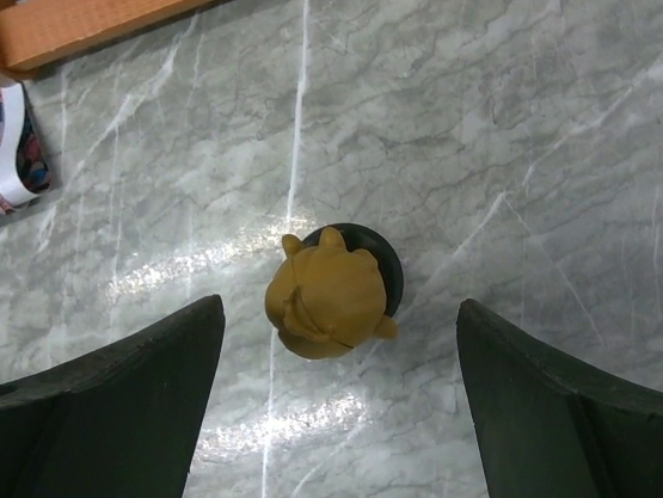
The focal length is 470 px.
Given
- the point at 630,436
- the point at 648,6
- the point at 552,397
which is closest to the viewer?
the point at 630,436

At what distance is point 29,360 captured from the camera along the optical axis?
21.6cm

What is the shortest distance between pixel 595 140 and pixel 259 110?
132mm

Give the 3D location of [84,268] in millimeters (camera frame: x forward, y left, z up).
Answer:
(210, 109, -8)

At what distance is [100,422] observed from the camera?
8.3cm

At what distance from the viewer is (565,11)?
0.174 meters

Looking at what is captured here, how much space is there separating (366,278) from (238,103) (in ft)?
0.324

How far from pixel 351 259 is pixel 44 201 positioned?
15.0cm

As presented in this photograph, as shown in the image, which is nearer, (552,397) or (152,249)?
(552,397)

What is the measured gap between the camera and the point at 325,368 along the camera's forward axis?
0.192 metres

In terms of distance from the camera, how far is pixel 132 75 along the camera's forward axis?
0.205m

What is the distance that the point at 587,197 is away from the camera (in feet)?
0.569

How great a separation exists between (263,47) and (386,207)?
83 mm

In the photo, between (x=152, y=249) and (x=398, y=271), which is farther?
(x=152, y=249)

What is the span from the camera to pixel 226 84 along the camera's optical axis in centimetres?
19.7

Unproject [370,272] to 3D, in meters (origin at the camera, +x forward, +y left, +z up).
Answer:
(0.152, -0.013, -0.008)

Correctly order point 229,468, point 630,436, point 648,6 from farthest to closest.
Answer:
point 229,468, point 648,6, point 630,436

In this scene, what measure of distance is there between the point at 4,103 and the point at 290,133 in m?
0.131

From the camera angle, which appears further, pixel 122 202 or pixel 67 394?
pixel 122 202

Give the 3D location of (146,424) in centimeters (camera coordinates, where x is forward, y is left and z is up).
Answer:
(10.0, 3.9, -3.7)

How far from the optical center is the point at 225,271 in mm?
199

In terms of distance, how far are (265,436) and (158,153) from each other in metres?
0.128

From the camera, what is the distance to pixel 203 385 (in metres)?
0.135
